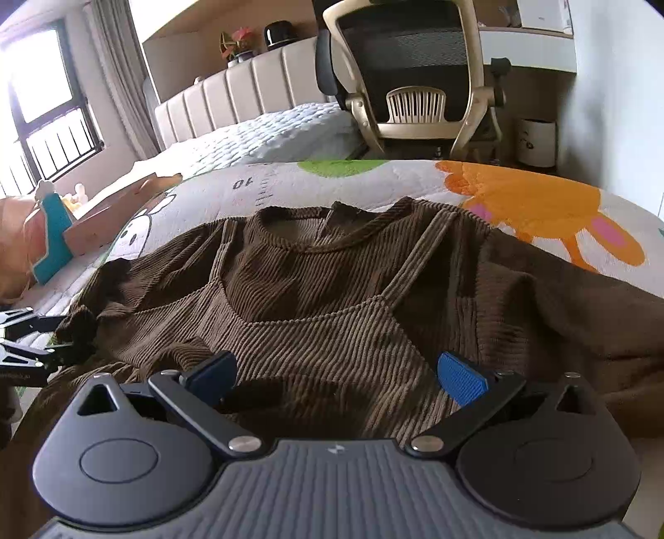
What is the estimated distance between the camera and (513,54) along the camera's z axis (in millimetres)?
830

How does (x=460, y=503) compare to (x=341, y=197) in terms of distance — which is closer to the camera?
(x=460, y=503)

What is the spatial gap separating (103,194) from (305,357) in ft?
5.021

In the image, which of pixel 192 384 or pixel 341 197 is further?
pixel 341 197

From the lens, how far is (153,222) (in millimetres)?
402

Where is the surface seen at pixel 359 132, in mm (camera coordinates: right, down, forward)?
(79, -518, 975)

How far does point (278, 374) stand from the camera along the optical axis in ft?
0.484

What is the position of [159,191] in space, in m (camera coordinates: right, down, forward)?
(-0.372, -0.193, 0.559)

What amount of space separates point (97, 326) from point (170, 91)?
2.174 m

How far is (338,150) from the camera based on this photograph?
915 millimetres

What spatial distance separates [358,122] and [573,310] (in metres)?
0.987

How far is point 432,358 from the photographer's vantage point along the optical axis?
0.507 feet

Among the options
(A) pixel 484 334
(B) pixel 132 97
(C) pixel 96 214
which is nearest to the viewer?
(A) pixel 484 334

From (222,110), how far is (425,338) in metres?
1.753

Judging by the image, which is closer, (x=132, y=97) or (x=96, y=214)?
(x=96, y=214)

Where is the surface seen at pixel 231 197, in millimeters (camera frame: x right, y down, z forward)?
(-131, -108, 364)

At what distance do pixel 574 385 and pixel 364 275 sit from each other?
15.2cm

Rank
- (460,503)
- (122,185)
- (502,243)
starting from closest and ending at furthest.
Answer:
(460,503), (502,243), (122,185)

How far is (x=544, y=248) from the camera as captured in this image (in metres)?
0.188

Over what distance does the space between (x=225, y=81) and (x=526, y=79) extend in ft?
5.270

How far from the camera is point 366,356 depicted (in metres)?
0.160

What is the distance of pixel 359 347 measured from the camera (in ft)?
0.539

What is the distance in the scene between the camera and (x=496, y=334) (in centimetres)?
14.3
